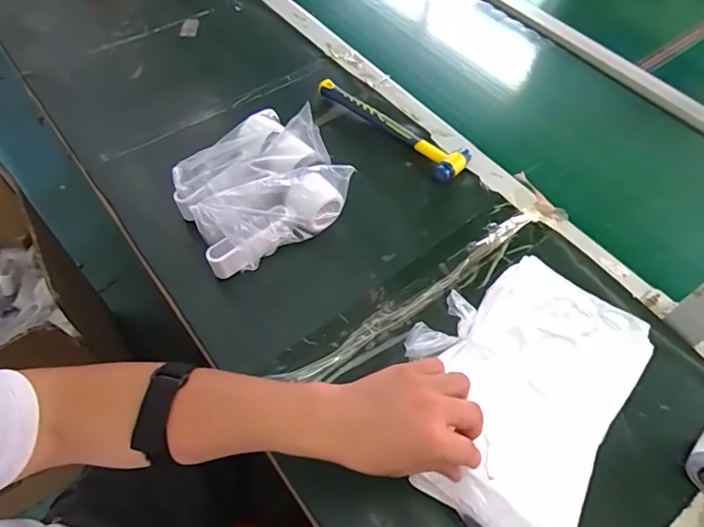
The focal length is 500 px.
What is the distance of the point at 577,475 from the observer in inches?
16.23

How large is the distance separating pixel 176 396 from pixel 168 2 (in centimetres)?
76.0

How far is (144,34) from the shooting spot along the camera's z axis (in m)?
0.808

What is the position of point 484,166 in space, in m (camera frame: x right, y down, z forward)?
(0.177, -0.129, 0.660)

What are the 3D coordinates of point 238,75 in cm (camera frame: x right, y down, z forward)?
(-17.4, -28.9, 75.9)

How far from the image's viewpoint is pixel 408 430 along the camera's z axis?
1.160ft

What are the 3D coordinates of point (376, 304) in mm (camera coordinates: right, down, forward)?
(27, 46, 551)

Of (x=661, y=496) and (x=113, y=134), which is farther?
(x=113, y=134)

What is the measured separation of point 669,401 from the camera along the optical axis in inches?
19.18

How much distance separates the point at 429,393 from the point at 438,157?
0.371m

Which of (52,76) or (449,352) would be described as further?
(52,76)

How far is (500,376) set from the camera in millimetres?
441

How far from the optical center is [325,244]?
1.960 feet

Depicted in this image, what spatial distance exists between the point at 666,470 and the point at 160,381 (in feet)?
1.505

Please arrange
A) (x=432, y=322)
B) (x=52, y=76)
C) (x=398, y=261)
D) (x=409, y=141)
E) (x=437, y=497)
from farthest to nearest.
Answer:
1. (x=52, y=76)
2. (x=409, y=141)
3. (x=398, y=261)
4. (x=432, y=322)
5. (x=437, y=497)

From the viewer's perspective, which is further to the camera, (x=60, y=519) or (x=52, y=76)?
(x=52, y=76)

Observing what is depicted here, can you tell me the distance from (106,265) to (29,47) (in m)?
0.924

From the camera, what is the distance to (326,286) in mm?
563

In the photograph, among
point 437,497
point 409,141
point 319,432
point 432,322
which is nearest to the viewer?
point 319,432

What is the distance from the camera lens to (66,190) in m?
1.597

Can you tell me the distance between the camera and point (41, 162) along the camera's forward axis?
1.638 m

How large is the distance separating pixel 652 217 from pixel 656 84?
293 millimetres

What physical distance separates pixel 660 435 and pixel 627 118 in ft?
1.562
